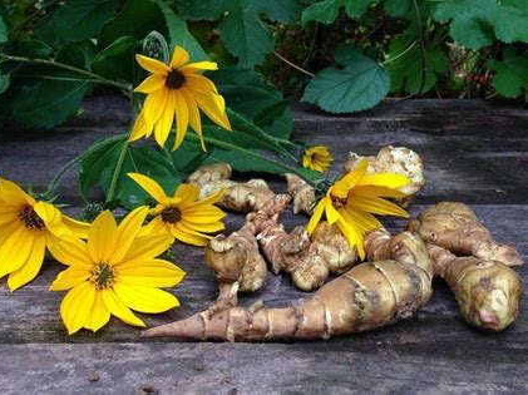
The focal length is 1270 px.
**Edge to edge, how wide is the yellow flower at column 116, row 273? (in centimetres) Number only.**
7.1

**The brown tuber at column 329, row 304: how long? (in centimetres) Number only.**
15.4

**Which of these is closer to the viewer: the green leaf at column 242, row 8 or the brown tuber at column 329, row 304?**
brown tuber

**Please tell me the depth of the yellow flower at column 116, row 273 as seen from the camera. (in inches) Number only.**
27.6

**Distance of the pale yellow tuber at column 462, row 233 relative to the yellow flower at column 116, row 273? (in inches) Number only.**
8.3

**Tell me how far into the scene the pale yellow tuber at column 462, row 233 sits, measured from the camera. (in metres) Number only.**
0.760

